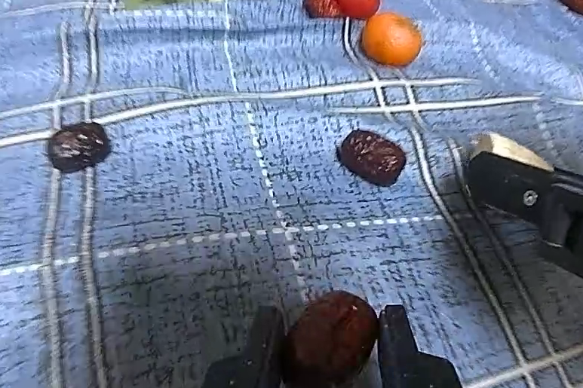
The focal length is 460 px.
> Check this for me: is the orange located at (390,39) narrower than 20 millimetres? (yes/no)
no
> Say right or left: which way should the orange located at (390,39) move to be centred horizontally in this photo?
left
